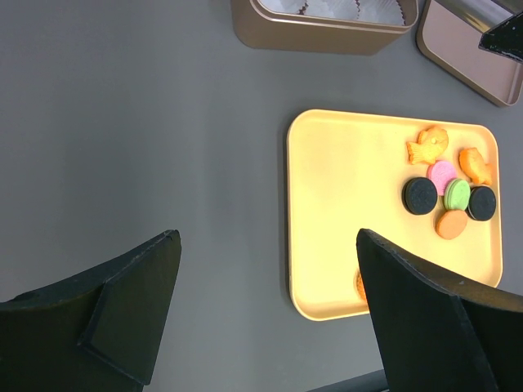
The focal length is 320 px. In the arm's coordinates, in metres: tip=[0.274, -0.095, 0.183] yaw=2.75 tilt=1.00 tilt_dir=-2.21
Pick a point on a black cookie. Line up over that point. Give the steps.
Black cookie: at (420, 193)
Where the gripper would land: (209, 231)
Gap right in the image ≈ 0.246 m
Gap up in the image ≈ 0.041 m
Image right, in the arm's axes = (cos(yaw), sin(yaw)) = (cos(2.75), sin(2.75)) = (-0.924, 0.382)
Image up, in the arm's axes = (-sin(yaw), cos(yaw)) = (-0.382, -0.924)
Move = gap right × image right + gap up × image up = 0.246 × (-0.924, 0.382) + 0.041 × (-0.382, -0.924) = (-0.243, 0.056) m
New position = tip + move = (0.274, -0.095) + (-0.243, 0.056) = (0.031, -0.039) m
Length of the move = √((-0.243)² + 0.056²) = 0.249 m
Lined up already (within 0.02 m)? 0.249 ≥ 0.02, so no
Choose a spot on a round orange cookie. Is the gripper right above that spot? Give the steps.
Round orange cookie: at (451, 224)
Where the gripper would land: (209, 231)
Gap right in the image ≈ 0.297 m
Gap up in the image ≈ 0.005 m
Image right, in the arm's axes = (cos(yaw), sin(yaw)) = (cos(2.75), sin(2.75)) = (-0.924, 0.382)
Image up, in the arm's axes = (-sin(yaw), cos(yaw)) = (-0.382, -0.924)
Move = gap right × image right + gap up × image up = 0.297 × (-0.924, 0.382) + 0.005 × (-0.382, -0.924) = (-0.276, 0.109) m
New position = tip + move = (0.274, -0.095) + (-0.276, 0.109) = (-0.002, 0.014) m
Length of the move = √((-0.276)² + 0.109²) = 0.297 m
Lined up (within 0.02 m)? 0.297 ≥ 0.02, so no
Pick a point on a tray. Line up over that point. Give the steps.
Tray: at (349, 169)
Where the gripper would land: (209, 231)
Gap right in the image ≈ 0.155 m
Gap up in the image ≈ 0.067 m
Image right, in the arm's axes = (cos(yaw), sin(yaw)) = (cos(2.75), sin(2.75)) = (-0.924, 0.382)
Image up, in the arm's axes = (-sin(yaw), cos(yaw)) = (-0.382, -0.924)
Move = gap right × image right + gap up × image up = 0.155 × (-0.924, 0.382) + 0.067 × (-0.382, -0.924) = (-0.169, -0.003) m
New position = tip + move = (0.274, -0.095) + (-0.169, -0.003) = (0.105, -0.098) m
Length of the move = √((-0.169)² + (-0.003)²) = 0.169 m
Lined up already (within 0.02 m)? 0.169 ≥ 0.02, so no
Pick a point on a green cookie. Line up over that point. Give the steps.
Green cookie: at (456, 198)
Where the gripper would land: (209, 231)
Gap right in the image ≈ 0.301 m
Gap up in the image ≈ 0.038 m
Image right, in the arm's axes = (cos(yaw), sin(yaw)) = (cos(2.75), sin(2.75)) = (-0.924, 0.382)
Image up, in the arm's axes = (-sin(yaw), cos(yaw)) = (-0.382, -0.924)
Move = gap right × image right + gap up × image up = 0.301 × (-0.924, 0.382) + 0.038 × (-0.382, -0.924) = (-0.293, 0.080) m
New position = tip + move = (0.274, -0.095) + (-0.293, 0.080) = (-0.019, -0.015) m
Length of the move = √((-0.293)² + 0.080²) = 0.304 m
Lined up already (within 0.02 m)? 0.304 ≥ 0.02, so no
